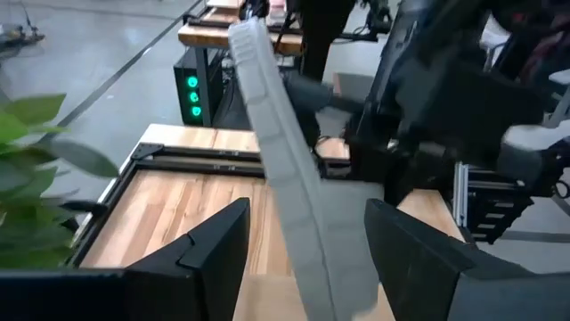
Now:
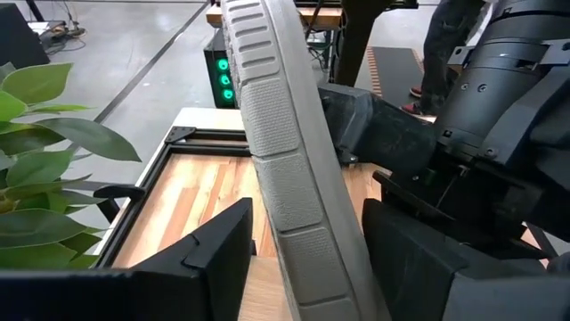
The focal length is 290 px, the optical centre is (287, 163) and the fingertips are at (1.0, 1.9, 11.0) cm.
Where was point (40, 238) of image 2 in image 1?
[33, 244]
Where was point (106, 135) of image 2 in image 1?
[91, 157]
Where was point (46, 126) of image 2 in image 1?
[43, 148]
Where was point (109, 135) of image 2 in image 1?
[94, 157]
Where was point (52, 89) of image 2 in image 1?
[46, 114]
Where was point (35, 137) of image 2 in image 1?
[28, 157]
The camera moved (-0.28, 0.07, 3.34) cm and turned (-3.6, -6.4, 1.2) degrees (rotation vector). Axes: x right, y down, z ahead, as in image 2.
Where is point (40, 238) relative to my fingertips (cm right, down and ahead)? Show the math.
In image 1: (33, 244)
Lens distortion: small
Corrected for the turn = (33, 244) rotated by (3.6, 6.4, -1.2) degrees = (90, 223)
Shift in x = 90 - 40 = 50 px
Pixels from centre = 90 - 287 = -197 px
Depth = (focal length × move right - pixels from centre × move ahead) / shift = (290 × (-0.28) - (-197) × 3.34) / 50 = (-81.2 - (-657.98)) / 50 = 576.78 / 50 = 11.5 cm
Right of the camera = (x - centre x) × depth / focal length = (40 - 287) × 11.5 / 290 = -9.8 cm
Down from the camera = (y - centre y) × depth / focal length = (238 - 163) × 11.5 / 290 = 3.0 cm
From the fingertips = (right, down, depth) - fingertips = (-9.8, 3.0, 11.5) - (1.0, 1.9, 11.0) = (-10.8, 1.1, 0.5) cm
Is that point where the fingertips would close? no
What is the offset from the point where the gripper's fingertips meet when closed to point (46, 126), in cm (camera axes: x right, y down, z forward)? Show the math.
In image 1: (43, 148)
Lens distortion: small
Corrected for the turn = (43, 148) rotated by (3.6, 6.4, -1.2) degrees = (92, 136)
Shift in x = 92 - 46 = 46 px
Pixels from centre = 92 - 287 = -195 px
Depth = (focal length × move right - pixels from centre × move ahead) / shift = (290 × (-0.28) - (-195) × 3.34) / 46 = (-81.2 - (-651.3)) / 46 = 570.1 / 46 = 12.4 cm
Right of the camera ≈ -10.5 cm
Down from the camera ≈ -1.6 cm
From the fingertips = (right, down, depth) - fingertips = (-10.5, -1.6, 12.4) - (1.0, 1.9, 11.0) = (-11.5, -3.5, 1.4) cm
Is that point where the fingertips would close? no
